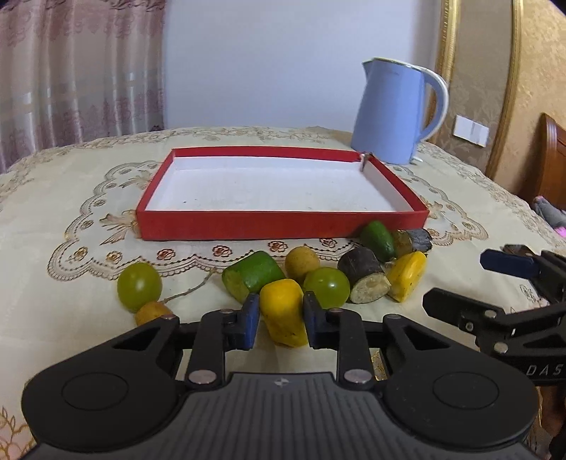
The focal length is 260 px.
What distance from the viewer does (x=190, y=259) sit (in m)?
0.225

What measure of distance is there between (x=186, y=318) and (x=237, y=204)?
0.532 ft

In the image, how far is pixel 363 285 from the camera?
190mm

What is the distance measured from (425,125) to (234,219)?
3.239ft

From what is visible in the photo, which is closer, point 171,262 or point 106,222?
point 171,262

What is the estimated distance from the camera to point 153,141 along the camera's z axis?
1.610 ft

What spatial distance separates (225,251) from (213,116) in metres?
1.154

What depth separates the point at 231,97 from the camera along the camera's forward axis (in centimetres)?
112.2

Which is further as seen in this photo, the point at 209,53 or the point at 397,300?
the point at 209,53

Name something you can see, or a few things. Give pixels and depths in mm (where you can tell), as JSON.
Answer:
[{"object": "green avocado-shaped fruit", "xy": [377, 241], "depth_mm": 241}, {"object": "small brown fruit", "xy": [153, 313]}, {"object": "small tan fruit", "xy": [301, 263], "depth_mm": 205}, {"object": "red tray", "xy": [283, 225], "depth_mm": 248}, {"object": "yellow chunk", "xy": [283, 311], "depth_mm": 135}, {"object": "green grape", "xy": [327, 287], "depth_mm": 178}]

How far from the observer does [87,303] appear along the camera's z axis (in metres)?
0.164

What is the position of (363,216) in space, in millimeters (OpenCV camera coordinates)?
(82, -19, 254)

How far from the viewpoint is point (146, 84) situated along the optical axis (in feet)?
3.375

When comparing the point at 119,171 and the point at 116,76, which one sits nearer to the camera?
the point at 119,171

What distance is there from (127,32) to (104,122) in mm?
436

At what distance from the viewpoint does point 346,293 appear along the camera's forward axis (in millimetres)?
183

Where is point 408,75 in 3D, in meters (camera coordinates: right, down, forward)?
(0.264, -0.332, 0.429)

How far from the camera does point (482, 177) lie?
60.7 cm
